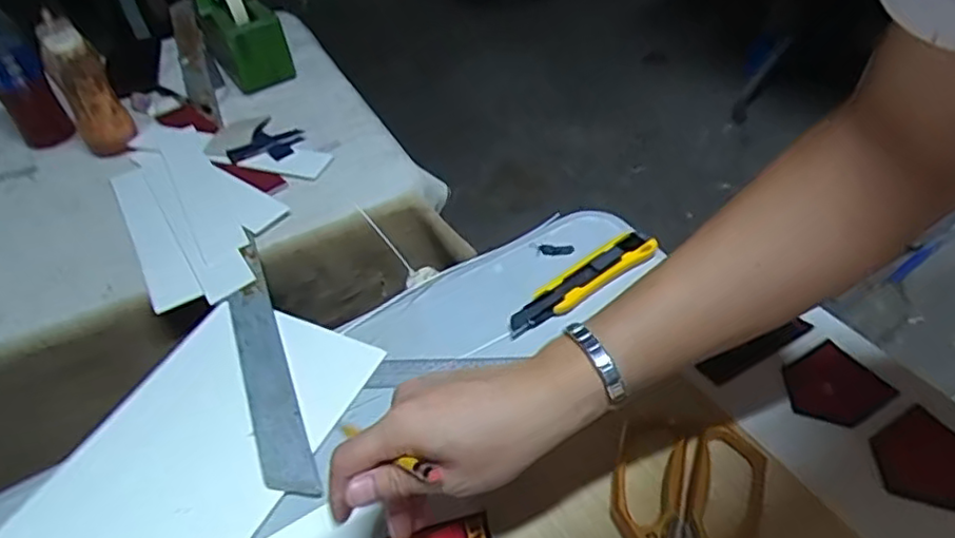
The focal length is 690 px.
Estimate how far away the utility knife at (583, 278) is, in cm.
62.6
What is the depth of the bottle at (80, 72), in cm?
82.2
